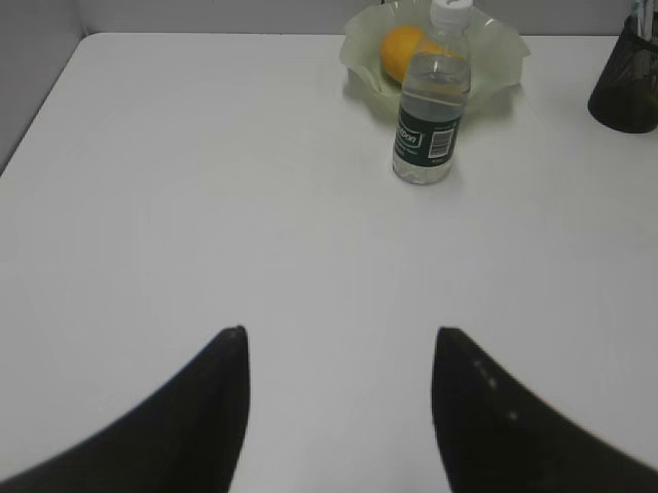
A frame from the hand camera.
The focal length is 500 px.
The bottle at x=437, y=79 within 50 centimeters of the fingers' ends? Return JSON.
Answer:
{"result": true}
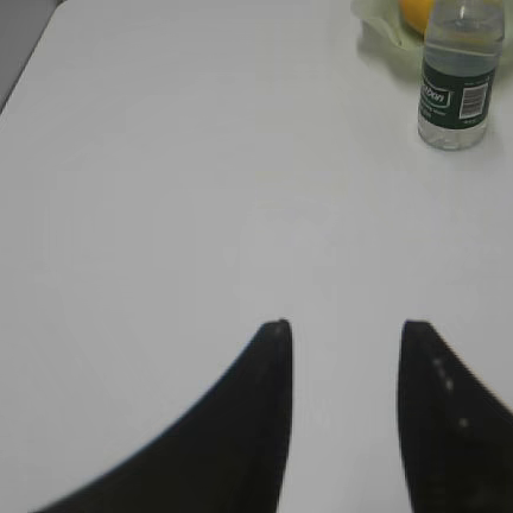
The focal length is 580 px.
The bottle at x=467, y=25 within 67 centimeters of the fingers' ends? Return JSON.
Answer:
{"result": true}
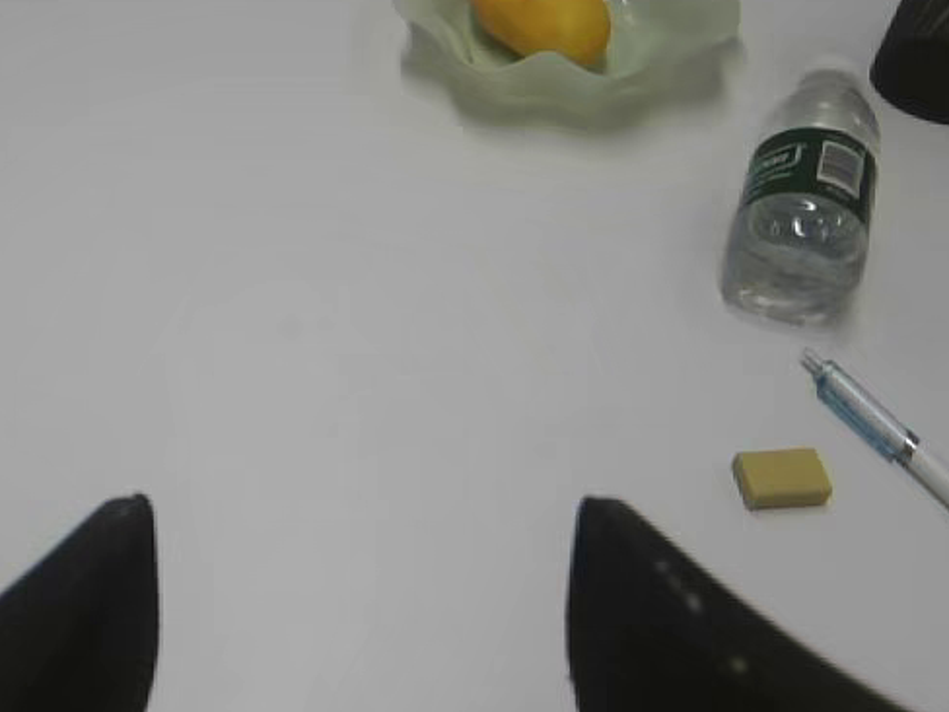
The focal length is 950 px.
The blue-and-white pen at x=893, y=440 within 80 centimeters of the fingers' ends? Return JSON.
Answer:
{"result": true}
